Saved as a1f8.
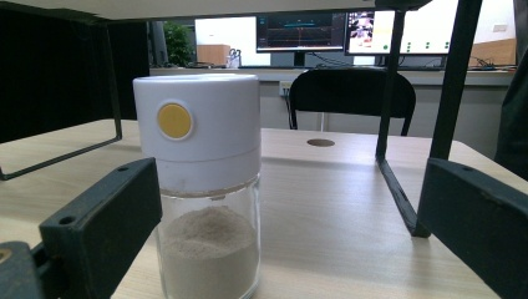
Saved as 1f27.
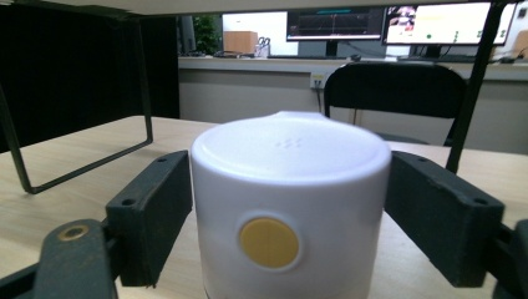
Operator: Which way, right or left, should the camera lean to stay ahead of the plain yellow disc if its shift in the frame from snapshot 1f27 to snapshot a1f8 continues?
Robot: Left.
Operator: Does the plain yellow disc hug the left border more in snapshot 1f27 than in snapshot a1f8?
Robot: No.
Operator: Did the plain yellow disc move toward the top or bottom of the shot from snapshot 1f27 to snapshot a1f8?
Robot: Top.
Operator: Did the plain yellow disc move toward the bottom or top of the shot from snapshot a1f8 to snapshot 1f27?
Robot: Bottom.
